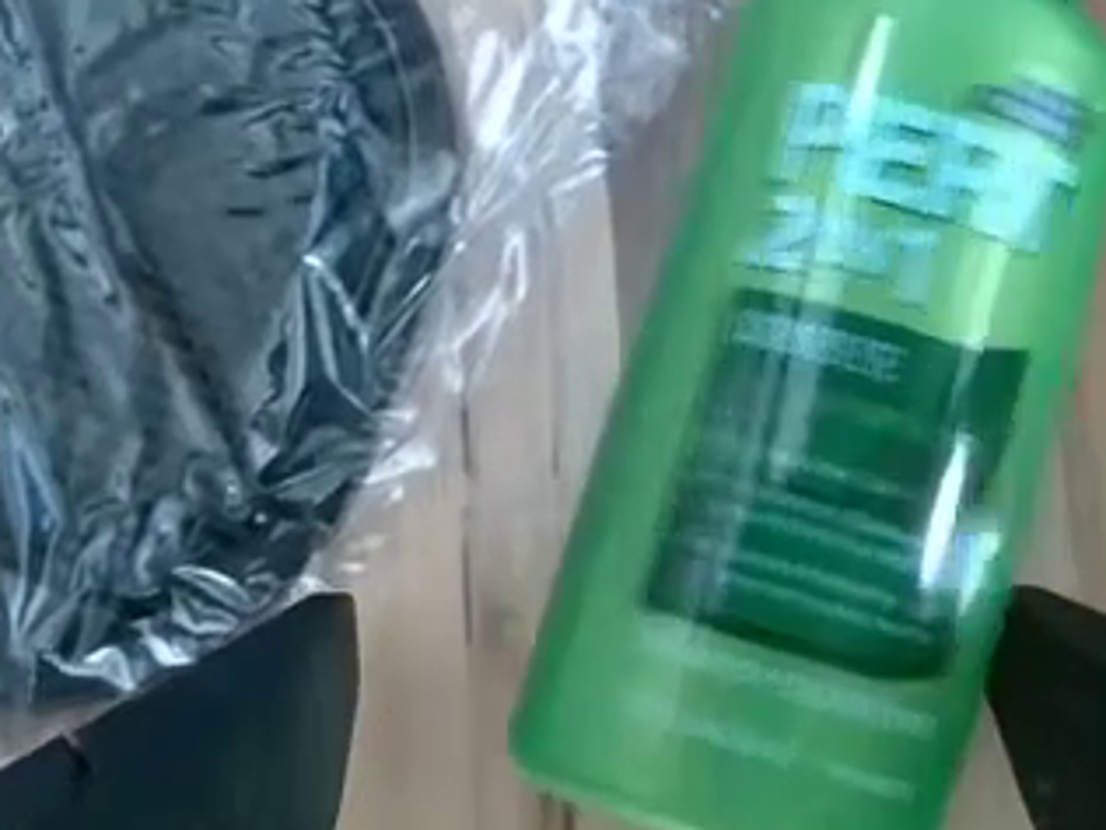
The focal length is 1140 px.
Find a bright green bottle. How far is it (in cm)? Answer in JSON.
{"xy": [848, 471], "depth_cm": 9.4}
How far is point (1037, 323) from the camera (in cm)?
9.6
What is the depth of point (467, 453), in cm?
12.2
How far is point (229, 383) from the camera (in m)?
0.119
